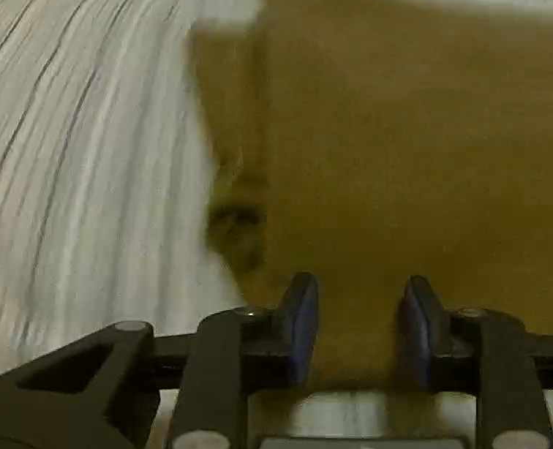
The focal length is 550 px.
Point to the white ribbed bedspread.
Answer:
[6,55]

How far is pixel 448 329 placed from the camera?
102 mm

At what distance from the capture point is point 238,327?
99mm

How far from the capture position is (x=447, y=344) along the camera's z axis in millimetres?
97

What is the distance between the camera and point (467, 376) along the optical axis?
0.305 feet

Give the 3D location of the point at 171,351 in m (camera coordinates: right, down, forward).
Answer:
(-0.019, 0.022, 0.094)

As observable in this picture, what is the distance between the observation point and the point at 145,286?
15.8 centimetres

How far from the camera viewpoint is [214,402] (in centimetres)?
7.5

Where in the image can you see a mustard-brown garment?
(532, 166)

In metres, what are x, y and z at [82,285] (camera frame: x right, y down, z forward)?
(-0.059, 0.019, 0.158)

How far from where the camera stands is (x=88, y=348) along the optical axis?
91 mm

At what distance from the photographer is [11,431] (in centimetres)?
6.5
